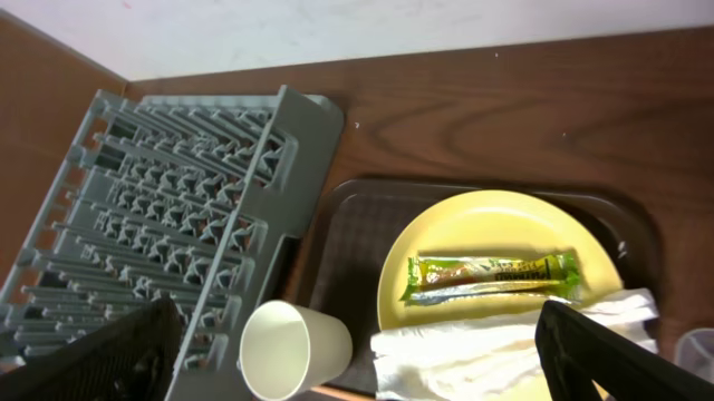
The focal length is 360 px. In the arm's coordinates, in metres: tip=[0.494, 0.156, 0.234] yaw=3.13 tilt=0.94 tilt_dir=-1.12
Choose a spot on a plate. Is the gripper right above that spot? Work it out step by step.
Plate: at (486, 223)
Where the gripper would land: (505, 339)
Offset right in the image: about -0.007 m
Offset up in the image: about 0.097 m
Image right, in the arm's axes = (cos(yaw), sin(yaw)) = (cos(3.13), sin(3.13)) = (-1.000, 0.012)
Image up, in the arm's axes = (-sin(yaw), cos(yaw)) = (-0.012, -1.000)
Move = offset right * image right + offset up * image up = -0.007 * (-1.000, 0.012) + 0.097 * (-0.012, -1.000) = (0.006, -0.097) m
Target = tip + move = (0.494, 0.156) + (0.006, -0.097) = (0.500, 0.059) m
Distance to move = sqrt(0.006^2 + (-0.097)^2) = 0.097 m
Lined up (within 0.02 m)? 0.097 >= 0.02, so no
